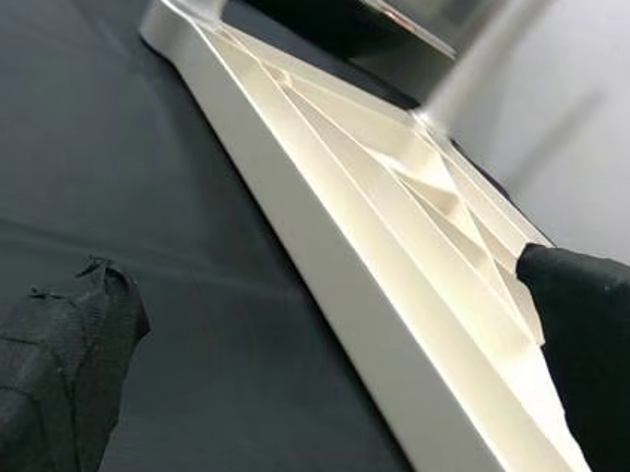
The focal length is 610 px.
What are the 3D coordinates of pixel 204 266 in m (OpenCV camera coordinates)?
(-0.047, 0.013, 0.254)

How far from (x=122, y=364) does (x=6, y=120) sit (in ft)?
0.686

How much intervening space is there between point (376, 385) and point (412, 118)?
45.9cm

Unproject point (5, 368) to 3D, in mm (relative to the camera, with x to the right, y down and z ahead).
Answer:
(-34, 15, 65)

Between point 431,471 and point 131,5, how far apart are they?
0.429 meters

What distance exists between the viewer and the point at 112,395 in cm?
8.5

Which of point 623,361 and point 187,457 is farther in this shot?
point 187,457

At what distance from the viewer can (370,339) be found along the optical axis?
0.245 metres

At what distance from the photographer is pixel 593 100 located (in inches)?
30.54

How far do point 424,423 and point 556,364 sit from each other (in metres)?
0.137

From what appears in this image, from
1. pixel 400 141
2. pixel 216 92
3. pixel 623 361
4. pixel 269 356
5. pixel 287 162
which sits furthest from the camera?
pixel 400 141

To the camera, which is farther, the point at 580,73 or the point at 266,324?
the point at 580,73

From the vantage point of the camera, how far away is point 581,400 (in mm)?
88

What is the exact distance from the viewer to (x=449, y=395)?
0.218m

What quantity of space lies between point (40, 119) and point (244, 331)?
0.459 feet

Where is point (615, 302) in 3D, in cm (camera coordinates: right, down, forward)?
(4.0, 0.9, 8.2)

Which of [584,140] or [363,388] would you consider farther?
[584,140]

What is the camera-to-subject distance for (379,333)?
0.796 feet

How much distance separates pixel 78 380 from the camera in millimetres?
73

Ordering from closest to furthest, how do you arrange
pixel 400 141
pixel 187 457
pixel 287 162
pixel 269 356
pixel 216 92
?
pixel 187 457 → pixel 269 356 → pixel 287 162 → pixel 216 92 → pixel 400 141

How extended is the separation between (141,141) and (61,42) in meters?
0.098

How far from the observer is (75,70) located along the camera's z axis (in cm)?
33.4

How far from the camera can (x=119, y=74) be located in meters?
0.366
